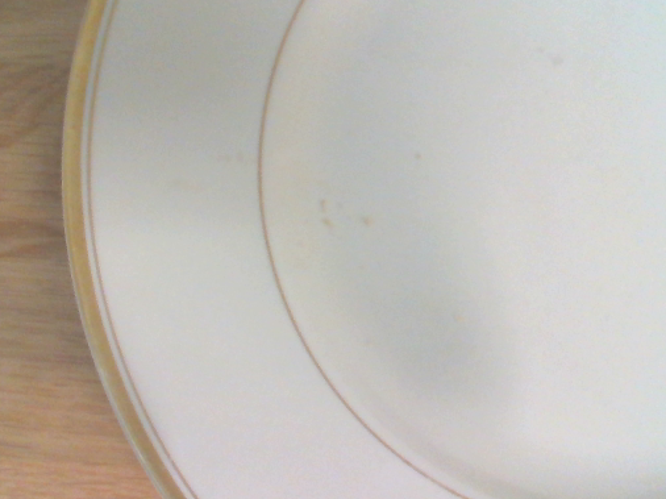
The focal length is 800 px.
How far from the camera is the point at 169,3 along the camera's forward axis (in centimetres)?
18.1

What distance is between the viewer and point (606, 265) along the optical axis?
0.630ft

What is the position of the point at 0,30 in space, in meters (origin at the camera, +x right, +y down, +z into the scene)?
(-0.080, -0.053, 0.191)

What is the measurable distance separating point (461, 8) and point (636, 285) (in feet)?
0.254

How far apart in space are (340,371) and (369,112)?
0.062m

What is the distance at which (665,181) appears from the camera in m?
0.194

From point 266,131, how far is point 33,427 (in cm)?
8.9

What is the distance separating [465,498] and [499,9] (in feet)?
0.377

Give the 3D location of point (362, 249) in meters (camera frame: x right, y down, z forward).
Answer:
(0.007, 0.000, 0.190)

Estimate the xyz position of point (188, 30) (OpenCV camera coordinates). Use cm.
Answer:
(-3.3, -5.0, 18.2)

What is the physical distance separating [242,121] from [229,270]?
3.5 centimetres

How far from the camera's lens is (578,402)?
7.51 inches

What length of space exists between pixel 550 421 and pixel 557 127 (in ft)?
0.228

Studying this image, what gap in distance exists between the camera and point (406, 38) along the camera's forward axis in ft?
0.632

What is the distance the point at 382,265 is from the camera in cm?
19.0

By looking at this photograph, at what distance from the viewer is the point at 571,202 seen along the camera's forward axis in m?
0.192

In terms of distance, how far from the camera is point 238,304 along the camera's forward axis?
0.598 feet

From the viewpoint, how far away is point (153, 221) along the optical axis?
7.10 inches
